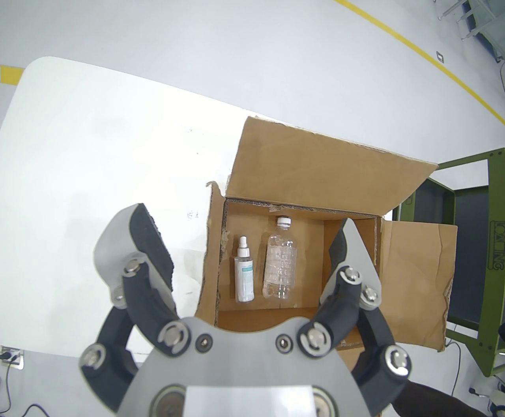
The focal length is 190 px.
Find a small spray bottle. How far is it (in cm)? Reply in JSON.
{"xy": [244, 277], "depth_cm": 39.2}
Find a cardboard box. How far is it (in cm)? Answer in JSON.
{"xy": [313, 178], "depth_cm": 25.5}
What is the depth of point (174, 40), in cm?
101.5
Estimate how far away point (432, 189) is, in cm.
93.3
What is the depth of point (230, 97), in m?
1.093
